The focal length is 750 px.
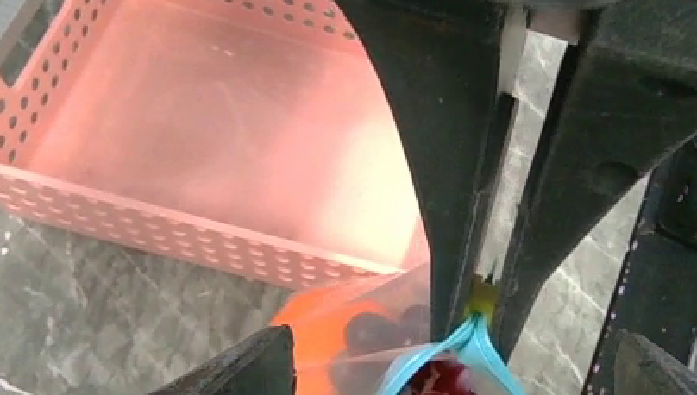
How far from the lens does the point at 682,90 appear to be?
3.54 inches

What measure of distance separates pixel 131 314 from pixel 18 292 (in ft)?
0.22

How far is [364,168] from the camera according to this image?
20.79 inches

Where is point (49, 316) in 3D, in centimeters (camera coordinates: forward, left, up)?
(47.0, 17.3, -7.1)

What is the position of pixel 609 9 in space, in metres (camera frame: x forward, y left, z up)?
(0.083, -0.030, 0.022)

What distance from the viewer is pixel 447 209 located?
141mm

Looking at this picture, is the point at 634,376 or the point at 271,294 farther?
the point at 271,294

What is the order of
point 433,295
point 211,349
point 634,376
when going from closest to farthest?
point 634,376 → point 433,295 → point 211,349

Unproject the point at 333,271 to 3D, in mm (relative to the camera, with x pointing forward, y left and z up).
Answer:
(423, 7, -42)

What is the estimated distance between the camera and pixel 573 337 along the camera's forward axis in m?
0.47

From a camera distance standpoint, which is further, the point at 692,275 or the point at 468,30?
the point at 692,275

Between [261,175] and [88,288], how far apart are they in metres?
0.13

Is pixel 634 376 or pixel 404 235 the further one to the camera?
pixel 404 235

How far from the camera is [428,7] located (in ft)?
0.31

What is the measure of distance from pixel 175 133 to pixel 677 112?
0.47 metres

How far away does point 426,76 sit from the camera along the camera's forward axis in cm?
11.0

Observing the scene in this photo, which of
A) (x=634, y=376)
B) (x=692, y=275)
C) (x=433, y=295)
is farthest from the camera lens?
(x=692, y=275)

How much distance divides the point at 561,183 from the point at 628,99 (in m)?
0.03

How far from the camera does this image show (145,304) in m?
0.48

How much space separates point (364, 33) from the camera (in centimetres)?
10.5

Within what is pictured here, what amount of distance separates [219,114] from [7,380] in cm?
21.2

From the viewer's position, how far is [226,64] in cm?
56.4

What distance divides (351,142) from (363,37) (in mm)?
433
